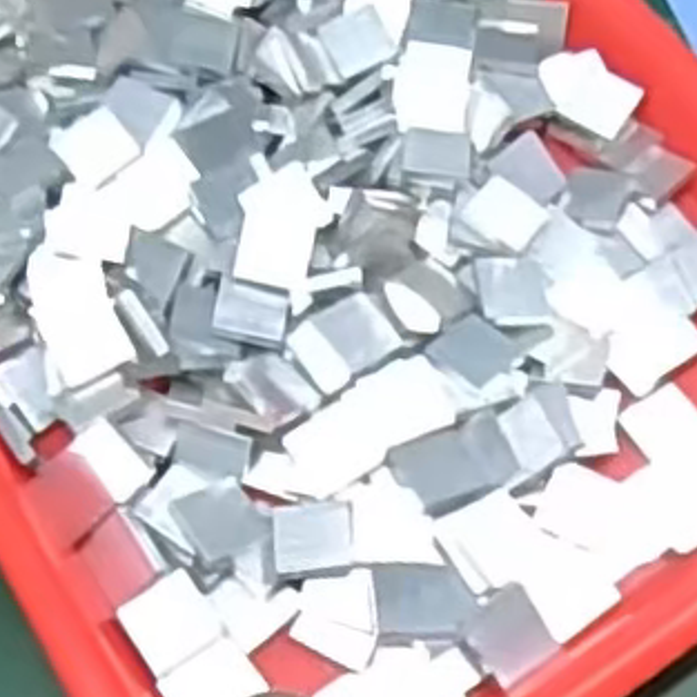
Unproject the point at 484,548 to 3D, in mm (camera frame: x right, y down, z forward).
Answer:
(35, 51, 341)

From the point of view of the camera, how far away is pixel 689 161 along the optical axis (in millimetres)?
404

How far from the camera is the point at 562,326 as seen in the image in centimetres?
37.5

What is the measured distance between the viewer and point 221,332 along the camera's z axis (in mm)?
363

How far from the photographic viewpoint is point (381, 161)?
1.275 ft

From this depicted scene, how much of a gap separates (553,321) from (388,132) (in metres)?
0.075

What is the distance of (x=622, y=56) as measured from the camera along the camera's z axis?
41.2cm

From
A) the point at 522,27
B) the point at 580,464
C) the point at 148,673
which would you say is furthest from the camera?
the point at 522,27

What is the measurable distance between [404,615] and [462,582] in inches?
0.70

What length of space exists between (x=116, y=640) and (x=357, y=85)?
7.25 inches

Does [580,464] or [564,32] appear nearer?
[580,464]

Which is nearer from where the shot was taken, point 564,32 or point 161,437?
point 161,437

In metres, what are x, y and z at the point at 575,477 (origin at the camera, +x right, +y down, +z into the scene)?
(0.061, 0.034, 0.356)

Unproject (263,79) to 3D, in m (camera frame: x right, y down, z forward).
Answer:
(-0.026, -0.084, 0.408)

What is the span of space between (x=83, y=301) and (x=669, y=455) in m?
0.167

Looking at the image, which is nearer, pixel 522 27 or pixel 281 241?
pixel 281 241

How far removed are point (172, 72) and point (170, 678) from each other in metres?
0.182

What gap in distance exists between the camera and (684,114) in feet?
1.332

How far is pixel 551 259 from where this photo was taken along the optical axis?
385 mm

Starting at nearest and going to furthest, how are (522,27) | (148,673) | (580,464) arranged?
(148,673)
(580,464)
(522,27)

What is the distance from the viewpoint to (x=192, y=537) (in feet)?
1.108

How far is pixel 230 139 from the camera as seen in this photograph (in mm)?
384

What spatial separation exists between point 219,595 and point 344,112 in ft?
0.500
